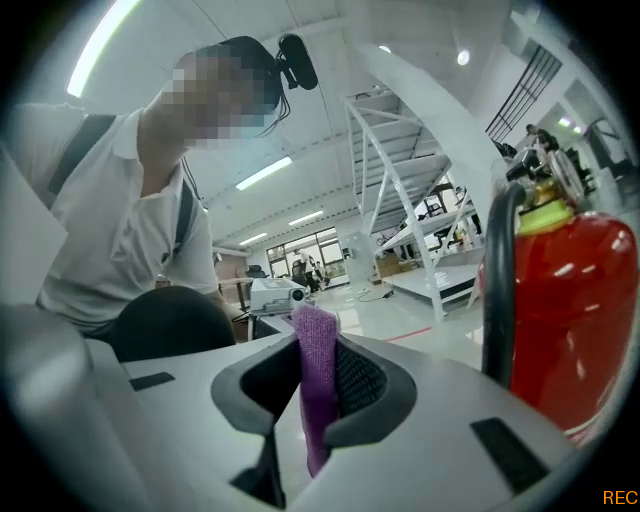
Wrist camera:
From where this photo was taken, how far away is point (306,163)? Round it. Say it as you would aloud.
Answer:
Two hundred eighty-seven centimetres
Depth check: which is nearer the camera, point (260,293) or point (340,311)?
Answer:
Point (260,293)
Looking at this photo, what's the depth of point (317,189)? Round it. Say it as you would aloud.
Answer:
Three hundred ninety-five centimetres
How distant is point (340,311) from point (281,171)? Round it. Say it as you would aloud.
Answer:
Two hundred ninety-one centimetres
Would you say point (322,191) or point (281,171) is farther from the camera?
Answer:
Point (322,191)
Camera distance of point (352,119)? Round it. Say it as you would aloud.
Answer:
One hundred sixteen centimetres
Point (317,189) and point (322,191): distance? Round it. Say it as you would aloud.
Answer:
Twenty-three centimetres
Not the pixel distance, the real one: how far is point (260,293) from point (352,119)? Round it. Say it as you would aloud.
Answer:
One hundred seventy-six centimetres
